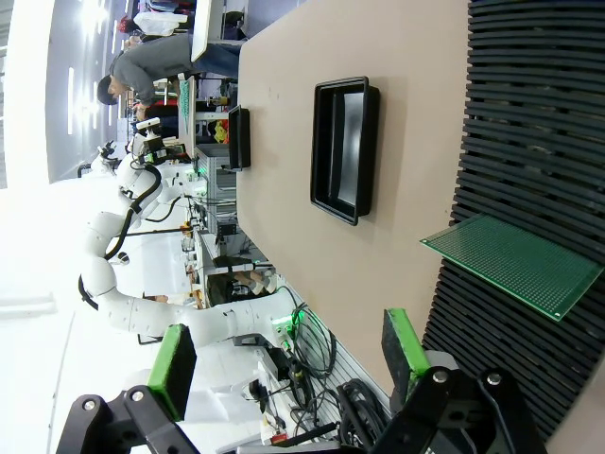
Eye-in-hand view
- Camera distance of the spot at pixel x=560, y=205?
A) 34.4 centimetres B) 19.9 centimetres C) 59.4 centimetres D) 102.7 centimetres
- B)
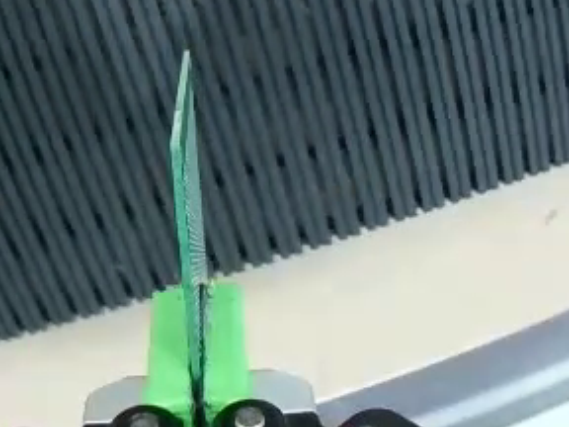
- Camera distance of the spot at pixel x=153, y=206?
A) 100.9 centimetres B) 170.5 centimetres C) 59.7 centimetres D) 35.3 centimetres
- D)
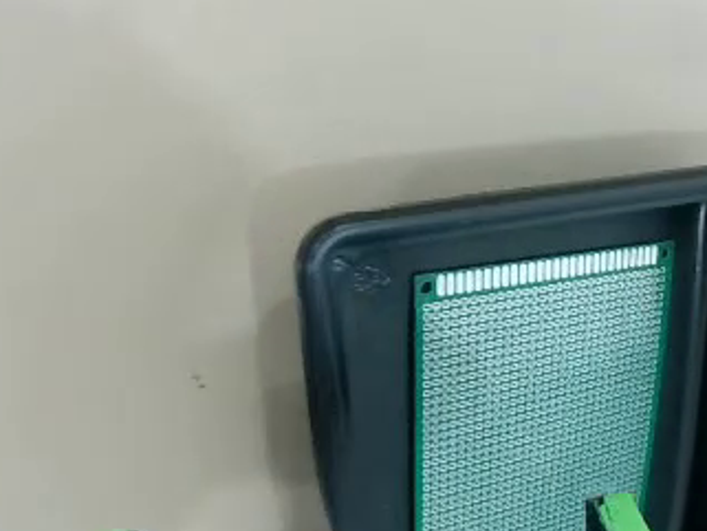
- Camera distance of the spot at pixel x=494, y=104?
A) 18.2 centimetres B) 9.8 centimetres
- A)
